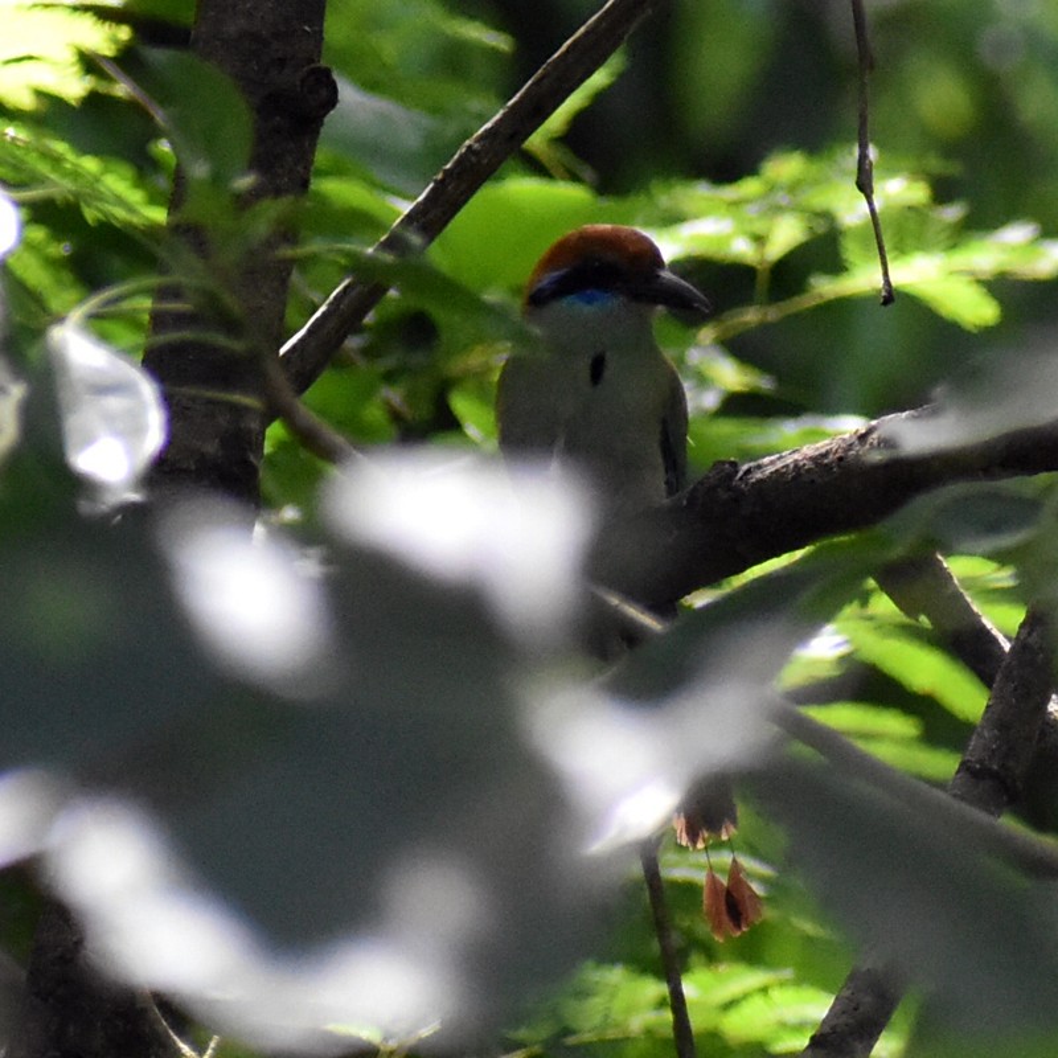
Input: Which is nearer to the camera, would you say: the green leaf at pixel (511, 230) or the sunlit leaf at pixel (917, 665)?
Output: the sunlit leaf
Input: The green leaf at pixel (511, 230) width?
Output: ~0.037 m
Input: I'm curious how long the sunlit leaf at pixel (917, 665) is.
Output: ~0.055 m
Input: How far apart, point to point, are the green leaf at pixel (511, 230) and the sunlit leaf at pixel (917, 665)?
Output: ~0.267 m
